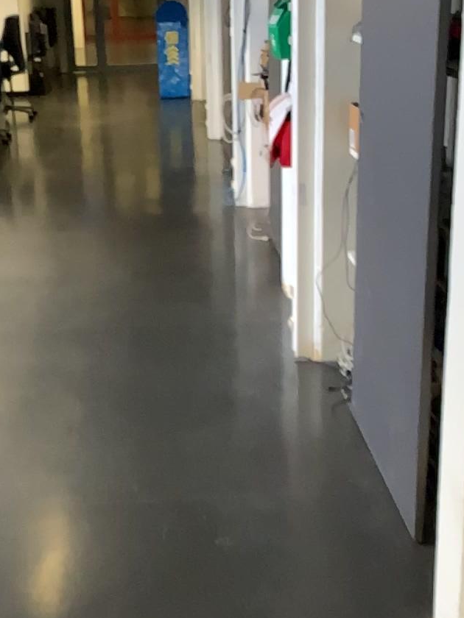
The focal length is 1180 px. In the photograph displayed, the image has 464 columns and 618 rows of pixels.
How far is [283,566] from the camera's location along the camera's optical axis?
3147 millimetres

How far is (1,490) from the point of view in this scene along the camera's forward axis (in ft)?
11.9

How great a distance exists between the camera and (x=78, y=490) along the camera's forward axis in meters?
3.63

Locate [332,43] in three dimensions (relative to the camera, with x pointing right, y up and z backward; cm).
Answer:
(36, 96, -442)

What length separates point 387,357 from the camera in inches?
134

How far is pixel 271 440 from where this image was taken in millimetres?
3991

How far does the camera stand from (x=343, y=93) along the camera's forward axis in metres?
4.42

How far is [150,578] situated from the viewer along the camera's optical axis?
310 centimetres

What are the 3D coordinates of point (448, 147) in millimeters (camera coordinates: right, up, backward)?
(509, 376, -2848)

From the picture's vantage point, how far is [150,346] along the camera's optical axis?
4980 millimetres

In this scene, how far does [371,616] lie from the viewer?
2.90 meters
